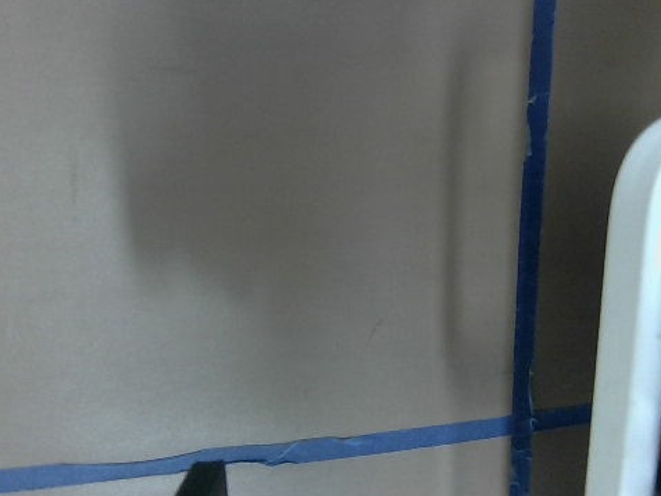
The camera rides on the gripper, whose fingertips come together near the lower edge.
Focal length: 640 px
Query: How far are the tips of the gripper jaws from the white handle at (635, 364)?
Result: 2.3 inches.
